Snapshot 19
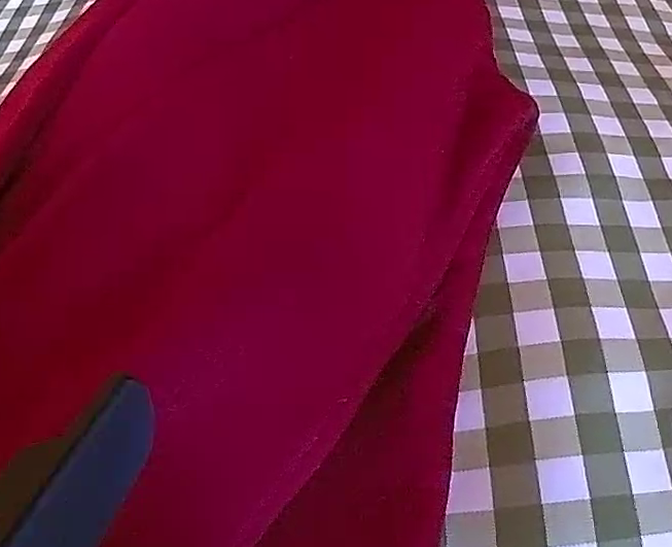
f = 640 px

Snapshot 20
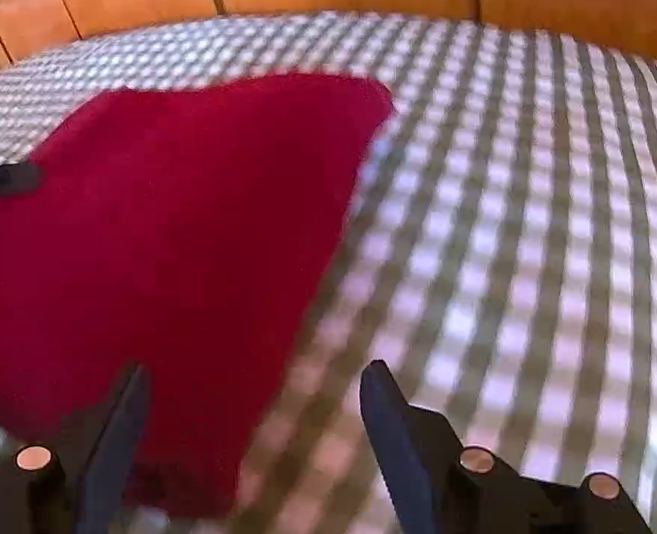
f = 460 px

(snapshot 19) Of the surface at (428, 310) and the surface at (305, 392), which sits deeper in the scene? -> the surface at (428, 310)
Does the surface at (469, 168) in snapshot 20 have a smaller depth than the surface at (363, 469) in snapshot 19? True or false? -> false
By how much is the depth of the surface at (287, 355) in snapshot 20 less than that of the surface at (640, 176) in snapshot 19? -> 58 millimetres
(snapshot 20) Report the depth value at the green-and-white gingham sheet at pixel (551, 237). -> 250 millimetres
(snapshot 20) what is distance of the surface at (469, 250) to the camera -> 252 millimetres
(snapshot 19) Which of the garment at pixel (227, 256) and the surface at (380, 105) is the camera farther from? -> the surface at (380, 105)
